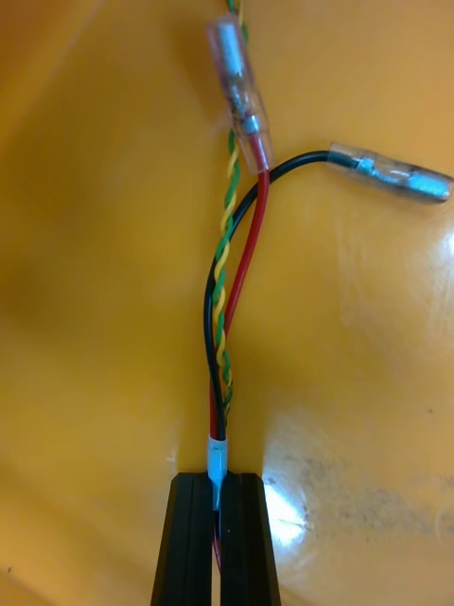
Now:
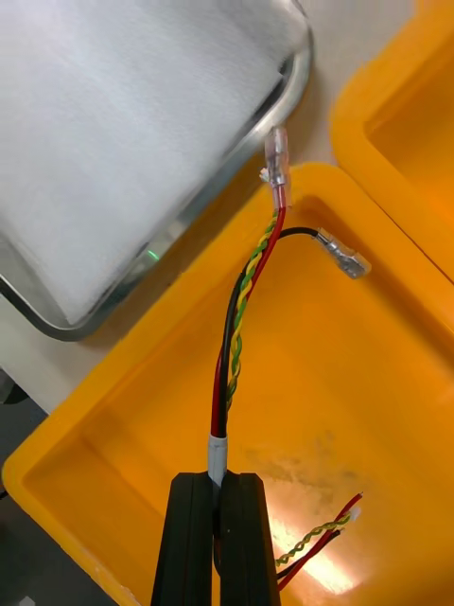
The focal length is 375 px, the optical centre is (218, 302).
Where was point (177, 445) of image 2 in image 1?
[96, 461]
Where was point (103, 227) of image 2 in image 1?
out of view
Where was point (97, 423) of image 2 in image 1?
out of view
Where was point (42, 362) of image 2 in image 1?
out of view
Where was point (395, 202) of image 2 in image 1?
out of view
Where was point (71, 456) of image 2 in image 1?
out of view
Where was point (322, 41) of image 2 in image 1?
out of view
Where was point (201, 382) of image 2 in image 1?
[166, 254]
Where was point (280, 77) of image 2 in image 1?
out of view
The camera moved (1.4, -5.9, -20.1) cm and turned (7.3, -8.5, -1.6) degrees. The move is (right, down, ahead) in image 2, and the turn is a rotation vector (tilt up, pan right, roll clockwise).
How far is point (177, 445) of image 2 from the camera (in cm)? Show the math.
Same point in image 1: (96, 461)
Lens distortion: small
Without the rotation = (96, 461) rotated by (-7.3, 8.5, 1.6) degrees = (144, 511)
Parallax in y = 511 - 445 = 66 px
Pixels from centre = 511 - 302 = 209 px
Depth = (focal length * move down - pixels from centre * move ahead) / parallax = (375 * (-5.9) - 209 * (-20.1)) / 66 = (-2212.5 - (-4200.9)) / 66 = 1988.4 / 66 = 30.1 cm
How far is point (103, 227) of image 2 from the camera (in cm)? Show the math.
Same point in image 1: out of view, so can't triangulate
Estimated depth ~ 26.3 cm
